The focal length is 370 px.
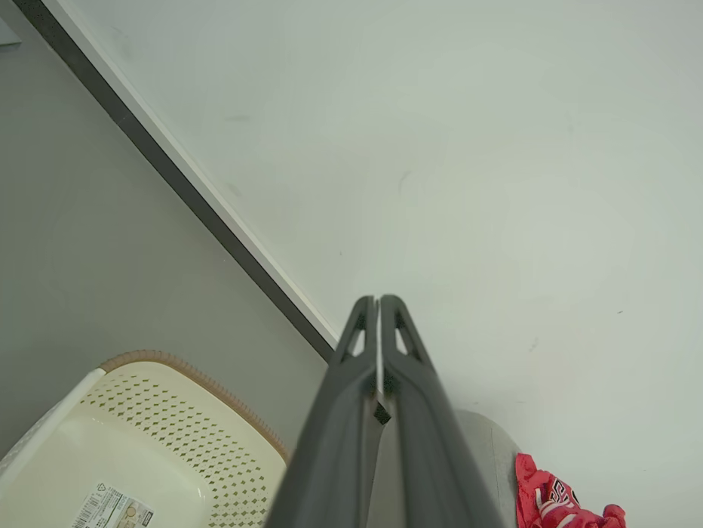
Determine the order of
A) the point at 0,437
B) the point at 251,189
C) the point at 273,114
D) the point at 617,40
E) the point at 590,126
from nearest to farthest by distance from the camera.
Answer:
the point at 0,437
the point at 617,40
the point at 590,126
the point at 273,114
the point at 251,189

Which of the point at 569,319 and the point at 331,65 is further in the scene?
the point at 569,319

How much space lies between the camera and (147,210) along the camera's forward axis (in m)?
0.620

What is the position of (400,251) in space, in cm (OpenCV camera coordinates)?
(9.0, -2.2, 66.3)

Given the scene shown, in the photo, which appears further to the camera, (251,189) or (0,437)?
(251,189)

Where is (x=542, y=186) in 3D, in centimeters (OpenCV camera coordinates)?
(29.4, -12.0, 55.1)

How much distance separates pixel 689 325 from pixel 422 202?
0.548 metres

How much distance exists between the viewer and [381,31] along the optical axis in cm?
48.9

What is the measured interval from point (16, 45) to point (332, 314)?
24.56 inches

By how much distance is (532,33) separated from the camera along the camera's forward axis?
45.5 cm

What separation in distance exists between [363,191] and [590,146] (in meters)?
0.344

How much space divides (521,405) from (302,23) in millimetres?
857

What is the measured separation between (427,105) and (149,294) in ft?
1.640

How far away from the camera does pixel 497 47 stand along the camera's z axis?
47.1 centimetres

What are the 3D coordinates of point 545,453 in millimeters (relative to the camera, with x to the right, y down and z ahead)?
(502, 490, 894)

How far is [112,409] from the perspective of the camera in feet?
1.427

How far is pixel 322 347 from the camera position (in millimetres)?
829

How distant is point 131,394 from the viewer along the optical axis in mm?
423

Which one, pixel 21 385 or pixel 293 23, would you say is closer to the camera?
pixel 21 385

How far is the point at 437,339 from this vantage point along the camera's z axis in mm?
757

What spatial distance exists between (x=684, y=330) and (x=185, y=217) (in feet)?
3.097

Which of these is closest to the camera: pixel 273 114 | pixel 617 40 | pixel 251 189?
pixel 617 40

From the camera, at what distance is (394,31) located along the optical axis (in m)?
0.486
